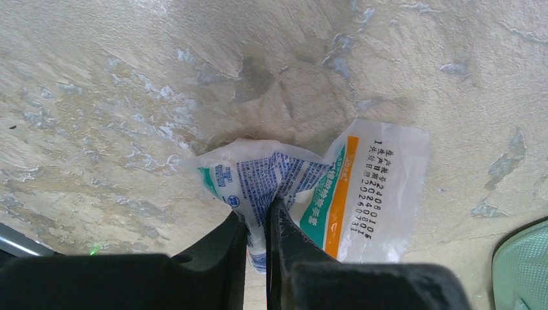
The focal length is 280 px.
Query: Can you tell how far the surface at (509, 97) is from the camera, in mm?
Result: around 120 millimetres
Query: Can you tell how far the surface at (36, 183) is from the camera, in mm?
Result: around 136 millimetres
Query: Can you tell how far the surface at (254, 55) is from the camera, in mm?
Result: around 102 millimetres
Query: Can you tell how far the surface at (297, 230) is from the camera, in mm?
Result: around 99 millimetres
